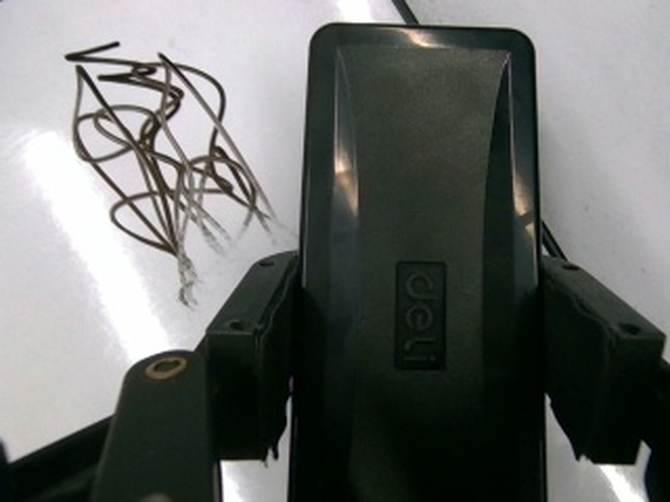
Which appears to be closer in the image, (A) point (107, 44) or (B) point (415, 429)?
(B) point (415, 429)

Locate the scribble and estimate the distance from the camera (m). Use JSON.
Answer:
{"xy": [160, 147], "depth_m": 0.124}

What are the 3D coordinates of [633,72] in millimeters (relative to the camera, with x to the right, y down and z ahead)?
(90, -54, 131)

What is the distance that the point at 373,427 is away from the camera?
7.4cm

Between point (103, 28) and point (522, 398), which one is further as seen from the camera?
point (103, 28)

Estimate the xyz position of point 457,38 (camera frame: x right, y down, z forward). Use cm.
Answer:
(2.3, -4.0, 8.3)

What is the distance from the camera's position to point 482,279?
76 millimetres

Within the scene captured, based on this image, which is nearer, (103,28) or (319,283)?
(319,283)

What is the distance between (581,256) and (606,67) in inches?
2.31

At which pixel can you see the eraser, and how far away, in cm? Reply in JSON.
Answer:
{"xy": [415, 157], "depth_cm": 8.0}

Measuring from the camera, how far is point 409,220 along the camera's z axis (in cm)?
7.8

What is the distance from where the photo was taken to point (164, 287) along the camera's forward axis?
0.392 ft

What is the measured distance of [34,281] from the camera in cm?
12.0

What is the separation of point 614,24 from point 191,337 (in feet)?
0.503

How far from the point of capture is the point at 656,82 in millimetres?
130

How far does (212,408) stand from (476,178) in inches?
2.18

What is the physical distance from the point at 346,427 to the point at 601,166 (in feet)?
0.350

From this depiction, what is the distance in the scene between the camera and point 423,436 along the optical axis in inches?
2.87

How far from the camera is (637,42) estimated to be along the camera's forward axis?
0.434 ft
